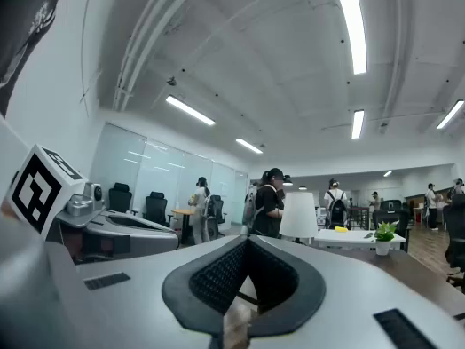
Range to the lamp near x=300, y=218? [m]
~0.469 meters
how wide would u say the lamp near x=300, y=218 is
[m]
~0.124 meters
